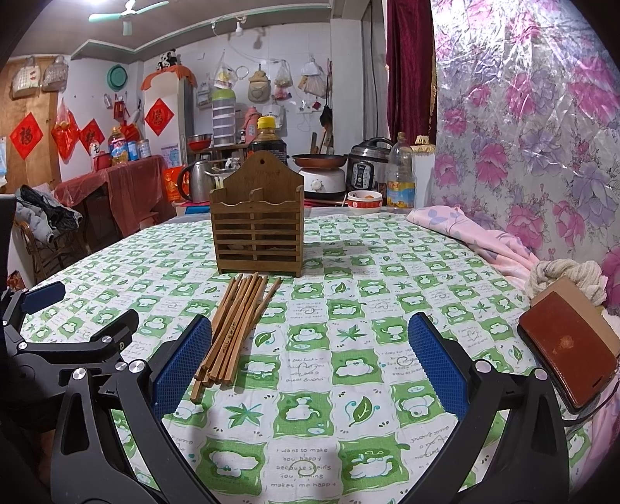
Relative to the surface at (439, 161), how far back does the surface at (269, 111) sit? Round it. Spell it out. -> One hundred fifty-four centimetres
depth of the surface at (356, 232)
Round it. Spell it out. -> Fifty-eight centimetres
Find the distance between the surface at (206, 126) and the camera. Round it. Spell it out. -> Two hundred thirty-one centimetres
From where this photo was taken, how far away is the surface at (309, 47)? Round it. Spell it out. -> One hundred eighty-nine centimetres
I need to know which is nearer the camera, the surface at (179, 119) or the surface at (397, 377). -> The surface at (397, 377)
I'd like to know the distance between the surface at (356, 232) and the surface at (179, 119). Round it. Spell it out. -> Two hundred forty-six centimetres
